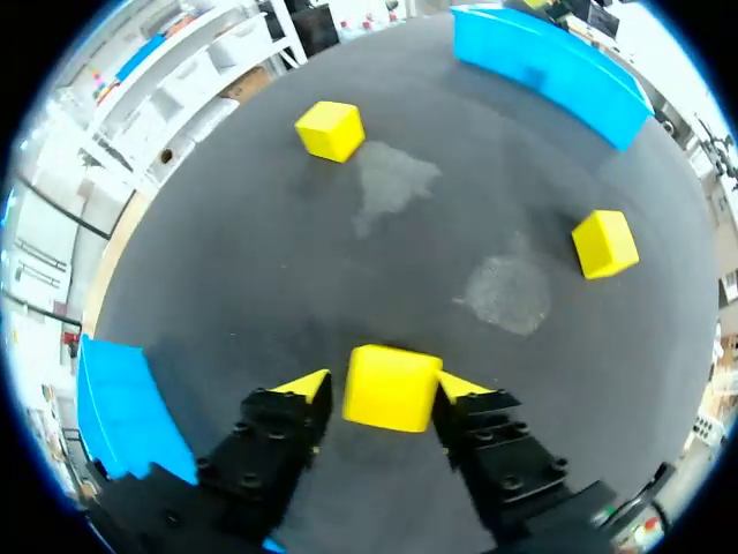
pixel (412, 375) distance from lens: 3in
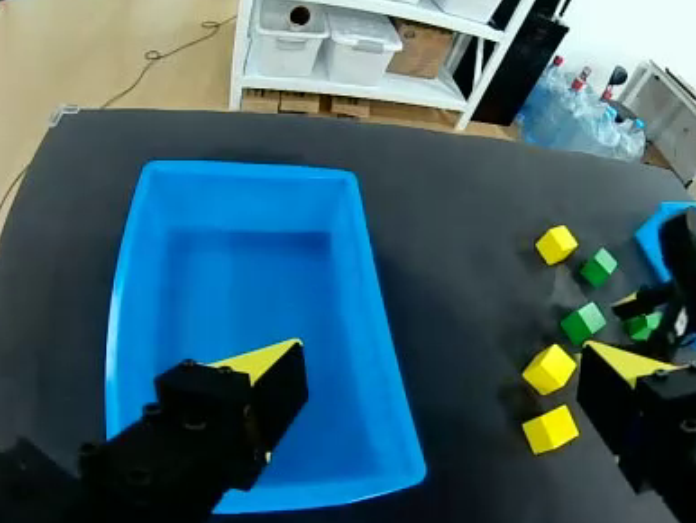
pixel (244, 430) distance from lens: 3in
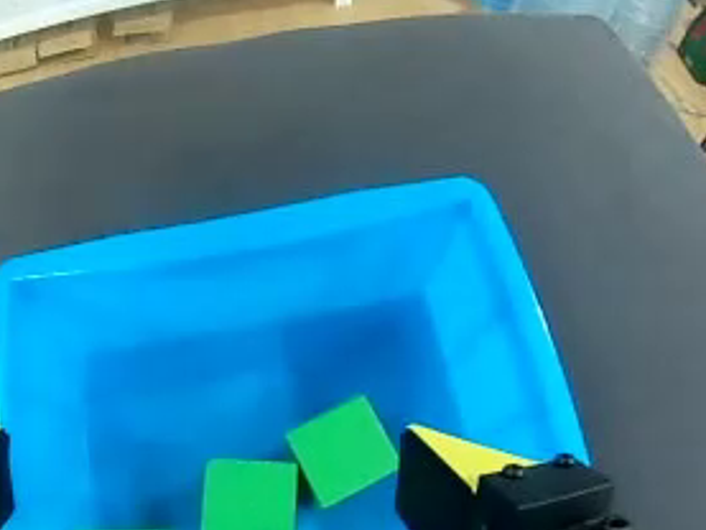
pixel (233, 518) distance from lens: 6in
